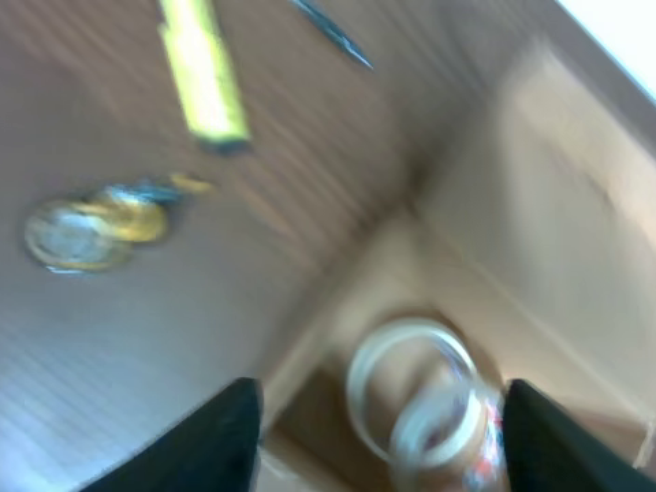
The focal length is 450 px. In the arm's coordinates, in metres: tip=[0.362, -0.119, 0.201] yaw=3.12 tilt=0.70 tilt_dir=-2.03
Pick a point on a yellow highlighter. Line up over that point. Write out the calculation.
Yellow highlighter: pixel (200, 60)
Spot straight below the gripper: (268, 348)
Offset right in the image ≈ -0.055 m
Offset up in the image ≈ 0.188 m
Image right, in the arm's axes = (cos(yaw), sin(yaw)) = (cos(3.12), sin(3.12)) = (-1.000, 0.022)
Image up, in the arm's axes = (-sin(yaw), cos(yaw)) = (-0.022, -1.000)
Move = offset right * image right + offset up * image up = -0.055 * (-1.000, 0.022) + 0.188 * (-0.022, -1.000) = (0.051, -0.189) m
Target = tip + move = (0.362, -0.119) + (0.051, -0.189) = (0.413, -0.308) m
Distance to move = sqrt(0.051^2 + (-0.189)^2) = 0.196 m
Lined up already (within 0.02 m)? 0.196 >= 0.02, so no
